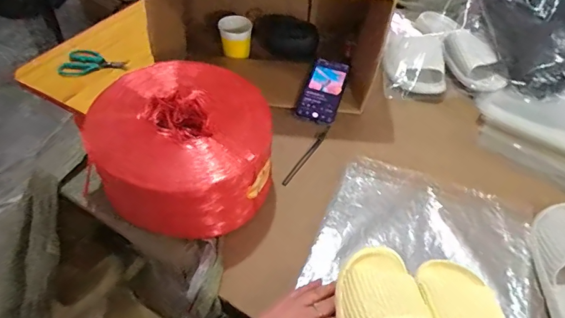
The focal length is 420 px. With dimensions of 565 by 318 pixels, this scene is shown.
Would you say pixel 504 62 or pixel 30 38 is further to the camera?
pixel 30 38

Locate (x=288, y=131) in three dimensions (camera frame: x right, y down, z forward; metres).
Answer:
(0.011, -0.052, 0.787)

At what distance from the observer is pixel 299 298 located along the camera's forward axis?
55.1 cm

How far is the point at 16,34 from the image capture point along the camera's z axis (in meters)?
2.281

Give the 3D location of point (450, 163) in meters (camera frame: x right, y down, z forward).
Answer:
(0.320, 0.008, 0.794)

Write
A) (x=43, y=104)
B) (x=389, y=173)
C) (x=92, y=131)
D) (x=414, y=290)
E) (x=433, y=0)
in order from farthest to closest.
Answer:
(x=43, y=104) → (x=433, y=0) → (x=389, y=173) → (x=92, y=131) → (x=414, y=290)

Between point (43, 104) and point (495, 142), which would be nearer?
point (495, 142)

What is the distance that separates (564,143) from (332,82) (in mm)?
437

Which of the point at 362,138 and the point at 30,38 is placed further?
the point at 30,38

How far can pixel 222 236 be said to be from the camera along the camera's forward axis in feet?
2.030

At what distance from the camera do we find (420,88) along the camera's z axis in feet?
2.849

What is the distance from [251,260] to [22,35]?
2.307 metres

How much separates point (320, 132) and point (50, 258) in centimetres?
53.3

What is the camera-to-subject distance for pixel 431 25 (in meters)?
1.003

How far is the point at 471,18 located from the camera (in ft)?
3.449

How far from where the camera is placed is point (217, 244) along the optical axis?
60.9 cm

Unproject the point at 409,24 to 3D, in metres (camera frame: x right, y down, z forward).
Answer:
(0.317, -0.338, 1.049)

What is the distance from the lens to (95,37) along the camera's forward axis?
99.3cm

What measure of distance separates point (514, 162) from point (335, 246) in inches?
15.41

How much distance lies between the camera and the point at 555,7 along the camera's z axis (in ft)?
2.753

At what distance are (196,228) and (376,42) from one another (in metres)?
0.447

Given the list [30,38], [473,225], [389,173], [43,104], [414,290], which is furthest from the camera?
[30,38]

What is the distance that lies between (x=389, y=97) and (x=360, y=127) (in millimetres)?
101
